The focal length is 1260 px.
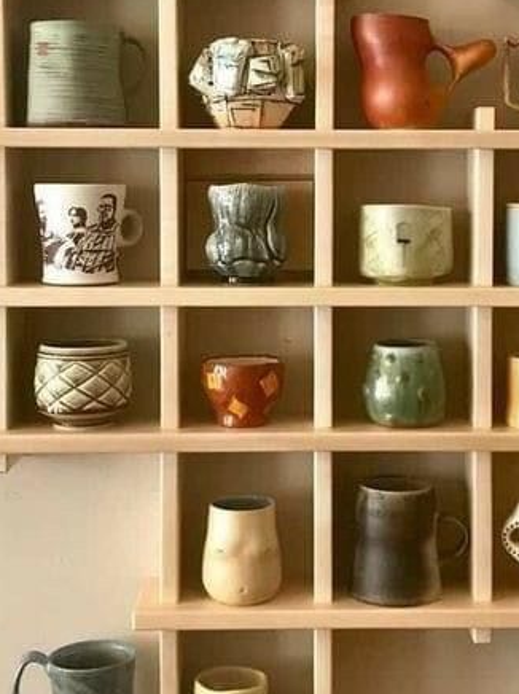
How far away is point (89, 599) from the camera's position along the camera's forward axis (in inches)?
48.1

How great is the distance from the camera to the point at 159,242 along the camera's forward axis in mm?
1133

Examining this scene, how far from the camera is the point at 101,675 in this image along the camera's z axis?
114 cm

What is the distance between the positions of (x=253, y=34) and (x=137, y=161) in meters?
0.16

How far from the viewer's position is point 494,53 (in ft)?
3.48

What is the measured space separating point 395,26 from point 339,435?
0.36 metres

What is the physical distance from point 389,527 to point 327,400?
12 cm

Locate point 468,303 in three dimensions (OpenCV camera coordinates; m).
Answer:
(0.18, -0.04, 1.08)

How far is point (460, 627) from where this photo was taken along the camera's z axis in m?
1.13

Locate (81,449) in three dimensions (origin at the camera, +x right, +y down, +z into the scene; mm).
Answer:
(-151, 86, 1093)

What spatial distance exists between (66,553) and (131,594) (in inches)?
2.9

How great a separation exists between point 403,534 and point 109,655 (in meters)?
0.31

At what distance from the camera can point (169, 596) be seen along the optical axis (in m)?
1.14

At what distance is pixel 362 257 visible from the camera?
1.10 meters

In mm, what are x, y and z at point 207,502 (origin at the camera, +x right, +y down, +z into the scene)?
(-48, 145, 1201)

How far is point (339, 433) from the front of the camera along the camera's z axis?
43.5 inches

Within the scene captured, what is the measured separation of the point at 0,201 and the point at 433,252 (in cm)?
38

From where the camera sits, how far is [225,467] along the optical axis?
1199 millimetres
